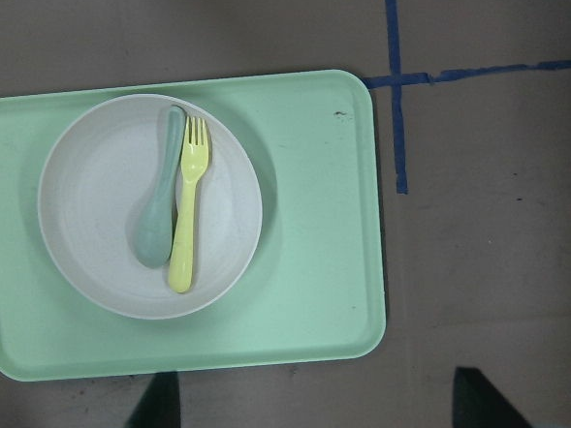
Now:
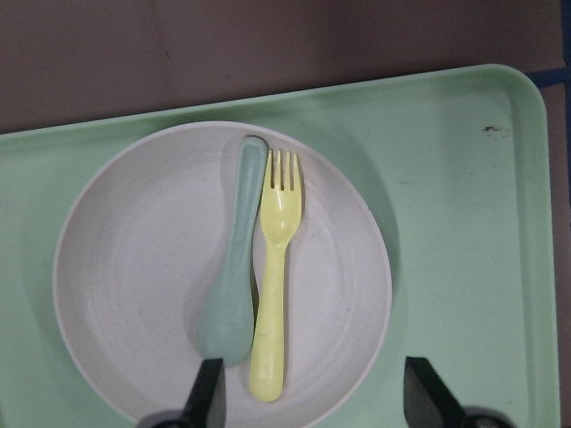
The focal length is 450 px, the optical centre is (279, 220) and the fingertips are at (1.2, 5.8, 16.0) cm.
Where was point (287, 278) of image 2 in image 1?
[197, 206]
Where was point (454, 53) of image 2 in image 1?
[316, 61]
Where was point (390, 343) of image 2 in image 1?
[269, 257]
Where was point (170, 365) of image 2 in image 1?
[115, 263]
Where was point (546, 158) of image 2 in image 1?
[372, 136]
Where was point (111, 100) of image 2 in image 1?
[85, 78]
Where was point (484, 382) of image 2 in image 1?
[335, 291]
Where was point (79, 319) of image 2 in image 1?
[54, 225]
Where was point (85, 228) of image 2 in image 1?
[62, 162]
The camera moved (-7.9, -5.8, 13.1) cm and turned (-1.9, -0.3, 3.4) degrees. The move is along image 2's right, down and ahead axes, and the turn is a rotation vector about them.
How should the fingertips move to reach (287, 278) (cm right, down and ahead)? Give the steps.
In image 1: (197, 206)
Lens distortion: small
Without the rotation = (197, 206) rotated by (1.9, 0.3, -3.4) degrees = (198, 196)
Shift in x = 198 − 287 = -89 px
Pixels from centre = 198 − 279 = -81 px
Depth = (focal length × move right − pixels from centre × move ahead) ÷ shift = (450 × (-7.9) − (-81) × 13.1) ÷ (-89) = (-3555 − (-1061.1)) ÷ (-89) = -2493.9 ÷ (-89) = 28.0 cm
Right of the camera = (x − centre x) × depth ÷ focal length = (287 − 279) × 28.0 ÷ 450 = 0.5 cm
Down from the camera = (y − centre y) × depth ÷ focal length = (278 − 220) × 28.0 ÷ 450 = 3.6 cm
From the fingertips = (right, down, depth) − fingertips = (0.5, 3.6, 28.0) − (1.2, 5.8, 16.0) = (-0.7, -2.2, 12.0) cm
Between the fingers? no
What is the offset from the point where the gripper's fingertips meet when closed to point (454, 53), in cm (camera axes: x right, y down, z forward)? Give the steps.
In image 1: (316, 61)
Lens distortion: small
Without the rotation = (316, 61) rotated by (1.9, 0.3, -3.4) degrees = (309, 42)
Shift in x = 309 − 454 = -145 px
Pixels from centre = 309 − 279 = 30 px
Depth = (focal length × move right − pixels from centre × move ahead) ÷ shift = (450 × (-7.9) − 30 × 13.1) ÷ (-145) = (-3555 − 393) ÷ (-145) = -3948 ÷ (-145) = 27.2 cm
Right of the camera = (x − centre x) × depth ÷ focal length = (454 − 279) × 27.2 ÷ 450 = 10.6 cm
Down from the camera = (y − centre y) × depth ÷ focal length = (53 − 220) × 27.2 ÷ 450 = -10.1 cm
From the fingertips = (right, down, depth) − fingertips = (10.6, -10.1, 27.2) − (1.2, 5.8, 16.0) = (9.4, -15.9, 11.2) cm
Between the fingers? no
